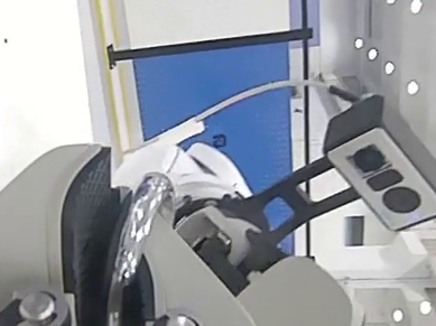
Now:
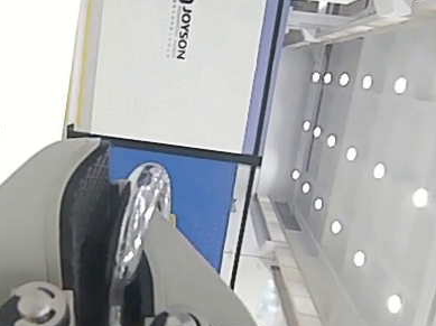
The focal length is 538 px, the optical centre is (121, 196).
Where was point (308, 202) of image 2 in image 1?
[378, 68]
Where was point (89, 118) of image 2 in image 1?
[126, 34]
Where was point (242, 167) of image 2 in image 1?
[294, 48]
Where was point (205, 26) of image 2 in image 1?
out of view
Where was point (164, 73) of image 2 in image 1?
out of view
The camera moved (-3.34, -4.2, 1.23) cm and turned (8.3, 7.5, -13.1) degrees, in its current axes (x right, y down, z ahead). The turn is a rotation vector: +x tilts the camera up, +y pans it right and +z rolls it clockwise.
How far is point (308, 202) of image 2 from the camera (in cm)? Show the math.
Same point in image 1: (378, 68)
Lens distortion: small
With the camera's turn undone = (378, 68) rotated by (-8.3, -7.5, 13.1) degrees = (305, 201)
Parallax in x = 305 - 308 = -3 px, too small to triangulate
Depth ≈ 1289.1 cm
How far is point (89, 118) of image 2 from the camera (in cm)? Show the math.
Same point in image 1: (126, 34)
Lens distortion: small
With the camera's turn undone = (126, 34) rotated by (-8.3, -7.5, 13.1) degrees = (84, 112)
Parallax in y = 112 - 118 = -6 px, too small to triangulate
Depth ≈ 336.0 cm
